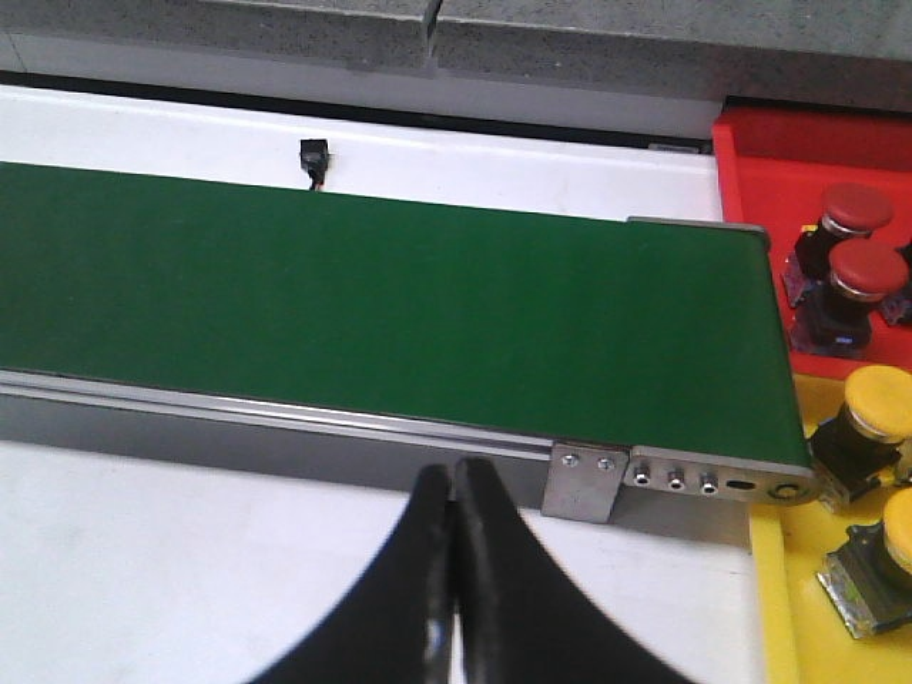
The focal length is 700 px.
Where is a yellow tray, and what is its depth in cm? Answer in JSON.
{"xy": [808, 647], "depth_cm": 31.7}
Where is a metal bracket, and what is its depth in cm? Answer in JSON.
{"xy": [584, 473], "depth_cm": 32.2}
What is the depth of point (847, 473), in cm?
33.9
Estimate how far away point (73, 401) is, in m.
0.342
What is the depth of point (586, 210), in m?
0.511
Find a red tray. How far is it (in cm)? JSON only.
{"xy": [777, 156], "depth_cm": 53.9}
